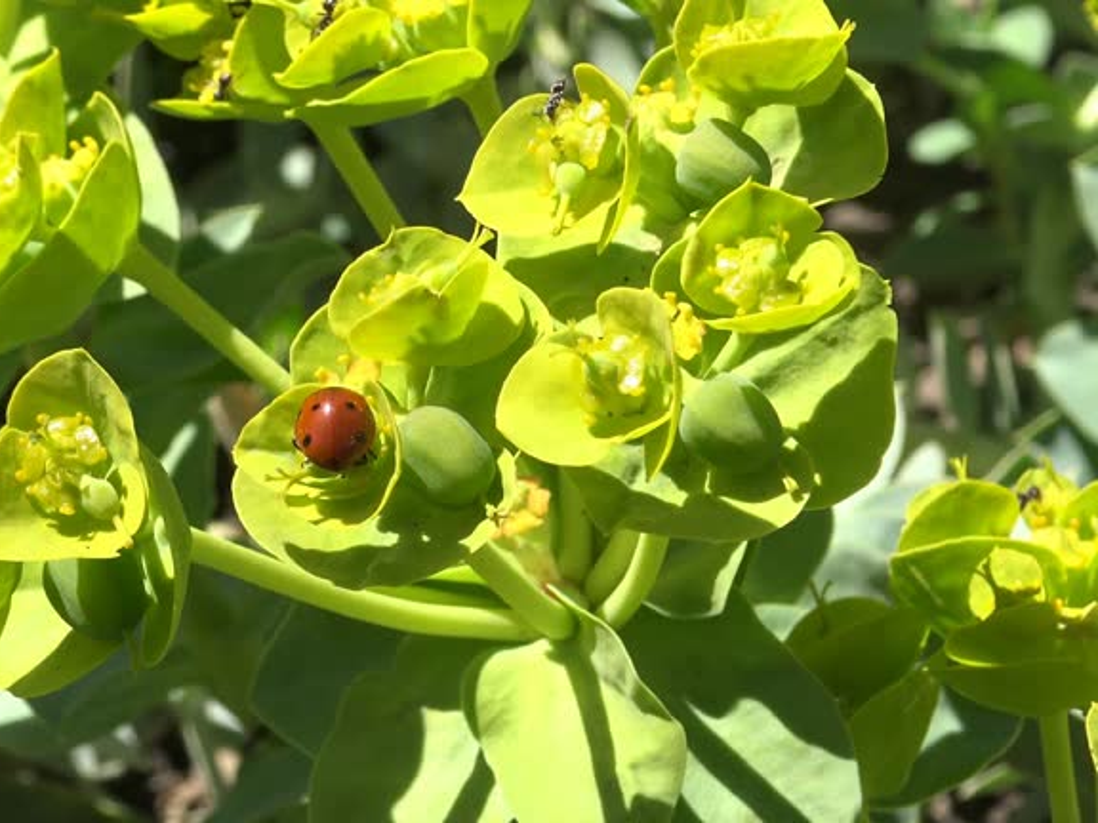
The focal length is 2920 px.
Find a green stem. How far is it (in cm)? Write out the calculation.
Pixel: (353, 599)
Edges: (193, 553), (532, 637)
Span in pixels = √((532 - 193)² + (637 - 553)²) = 349 px
Actual span ≈ 2.8 cm
Depth = focal length · actual span / span in pixels = 2920 · 2.8 / 349 = 23.4 cm
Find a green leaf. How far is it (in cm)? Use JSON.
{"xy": [69, 246], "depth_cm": 23.6}
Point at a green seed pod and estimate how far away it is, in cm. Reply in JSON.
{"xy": [98, 595], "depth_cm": 21.6}
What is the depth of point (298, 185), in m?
0.40
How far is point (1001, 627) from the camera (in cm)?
23.0
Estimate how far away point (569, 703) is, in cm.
23.3
